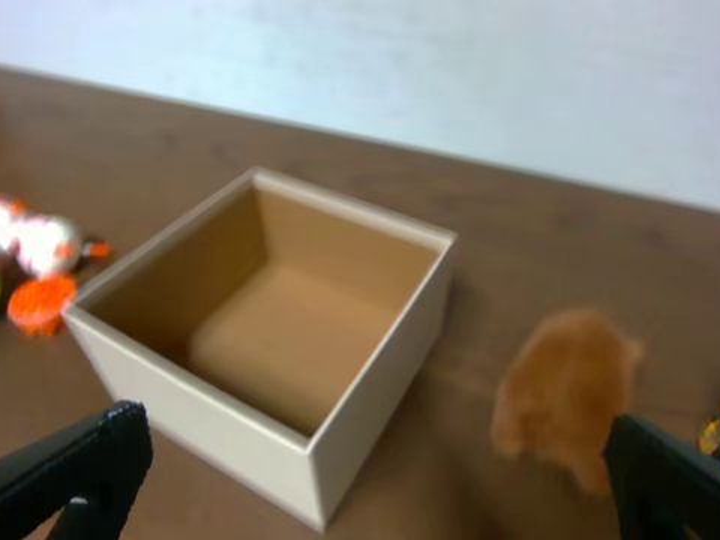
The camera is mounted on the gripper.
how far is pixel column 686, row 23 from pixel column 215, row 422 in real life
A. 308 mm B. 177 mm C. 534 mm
C.
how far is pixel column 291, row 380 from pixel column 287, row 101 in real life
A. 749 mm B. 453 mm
B.
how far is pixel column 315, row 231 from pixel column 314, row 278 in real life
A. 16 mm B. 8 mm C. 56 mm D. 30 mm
C.
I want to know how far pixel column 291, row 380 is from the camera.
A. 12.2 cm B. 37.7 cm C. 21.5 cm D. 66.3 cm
B.
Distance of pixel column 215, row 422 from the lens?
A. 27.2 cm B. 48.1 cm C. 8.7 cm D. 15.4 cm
A.
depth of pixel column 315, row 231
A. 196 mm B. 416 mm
B.
